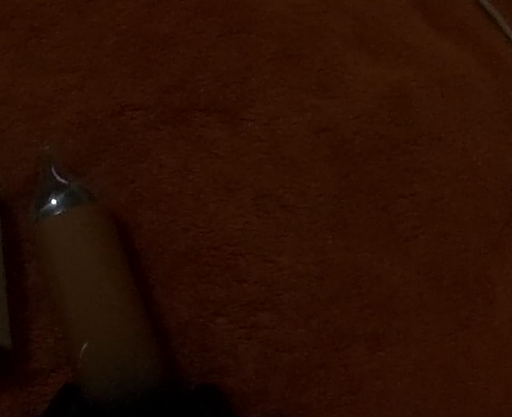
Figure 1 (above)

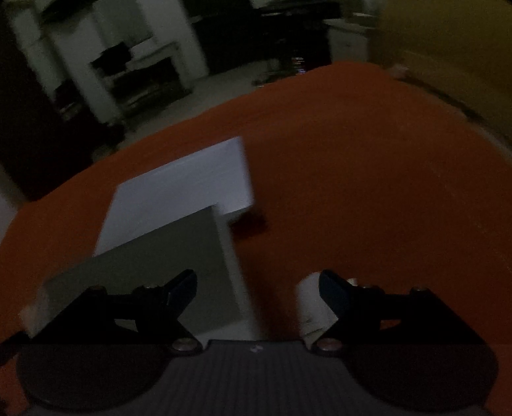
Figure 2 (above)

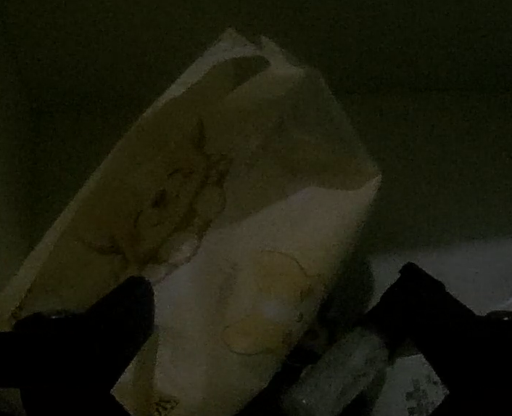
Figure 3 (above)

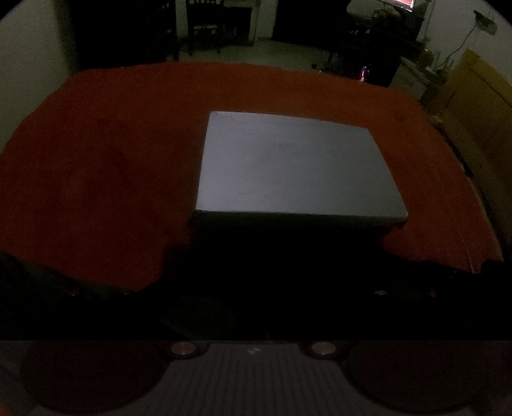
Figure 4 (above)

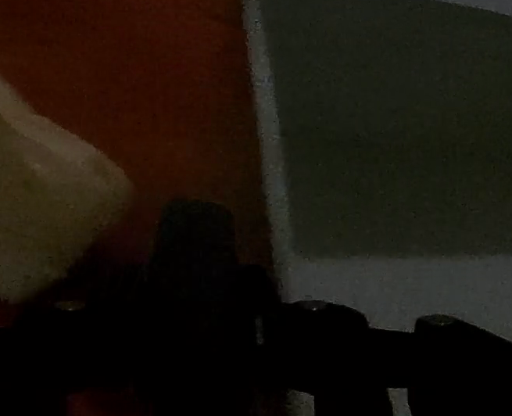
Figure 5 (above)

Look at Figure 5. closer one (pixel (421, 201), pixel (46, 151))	pixel (46, 151)
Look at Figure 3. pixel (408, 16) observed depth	21.6 cm
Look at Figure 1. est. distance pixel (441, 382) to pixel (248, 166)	9.8 cm
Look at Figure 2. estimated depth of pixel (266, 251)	38.1 cm
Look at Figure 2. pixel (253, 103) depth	75.6 cm
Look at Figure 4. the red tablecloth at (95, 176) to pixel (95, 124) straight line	26.3 cm
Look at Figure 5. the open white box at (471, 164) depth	41.3 cm
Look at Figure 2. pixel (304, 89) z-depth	74.3 cm
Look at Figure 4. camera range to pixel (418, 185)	59.9 cm
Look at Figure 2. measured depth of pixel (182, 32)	250.9 cm
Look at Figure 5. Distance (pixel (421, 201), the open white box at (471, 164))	5.9 cm
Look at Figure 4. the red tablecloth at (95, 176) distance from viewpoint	50.9 cm
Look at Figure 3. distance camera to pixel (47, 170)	23.1 cm
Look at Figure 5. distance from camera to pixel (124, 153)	36.1 cm
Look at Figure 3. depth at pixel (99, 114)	24.0 cm
